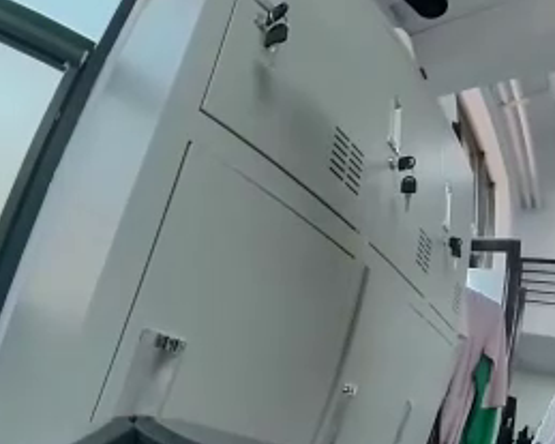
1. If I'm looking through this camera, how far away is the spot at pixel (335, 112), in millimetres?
I'd estimate 424 millimetres.
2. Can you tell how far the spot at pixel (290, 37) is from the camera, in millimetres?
Looks like 375 millimetres.
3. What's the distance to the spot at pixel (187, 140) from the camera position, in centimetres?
It's 25.1 centimetres away.
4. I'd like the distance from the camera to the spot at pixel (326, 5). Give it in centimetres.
About 45.7 centimetres from the camera.
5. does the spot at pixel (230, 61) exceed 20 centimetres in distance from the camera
Yes.
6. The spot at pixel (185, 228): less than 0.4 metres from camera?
Yes.
